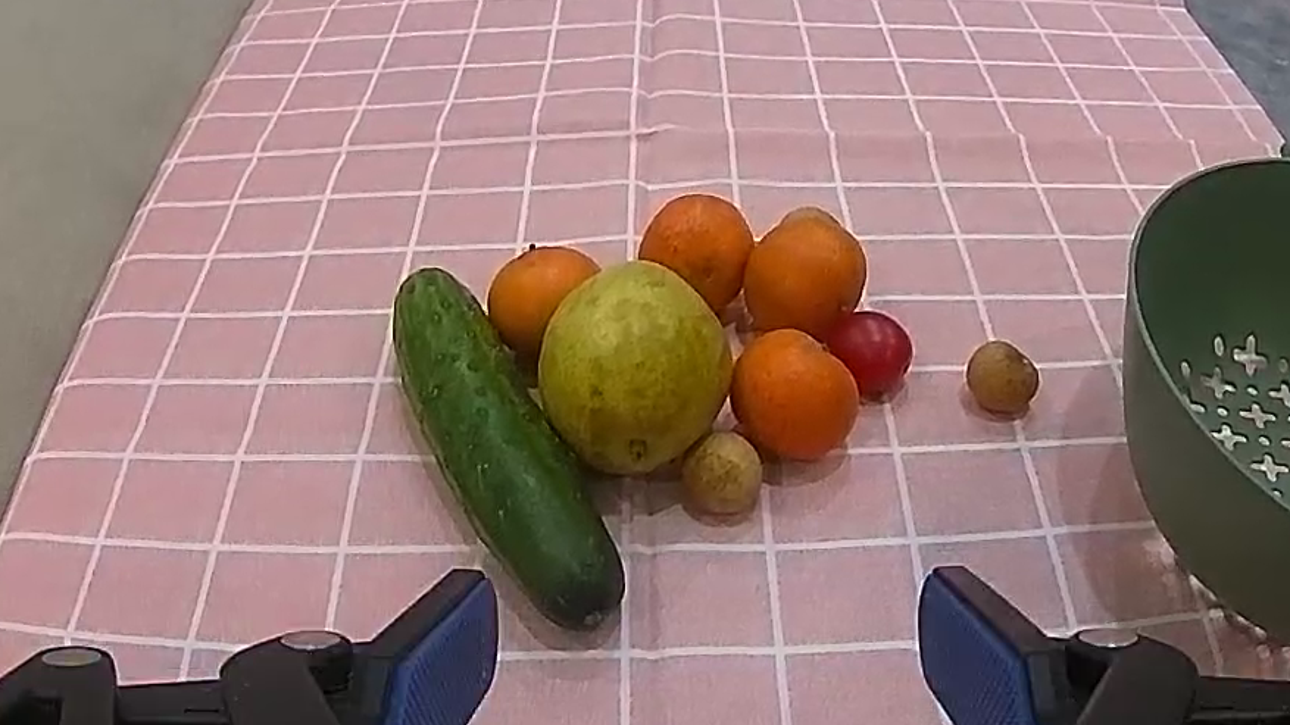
Suppose the cucumber located at (503, 446) stays put and the small tomato located at (874, 350) is blown away from it. Would the small tomato located at (874, 350) drift to the right in the photo? Answer: Yes.
If a cloth were dragged sideways across the view toward the left, which would be the final one it met, the cucumber located at (503, 446) or the small tomato located at (874, 350)? Answer: The cucumber.
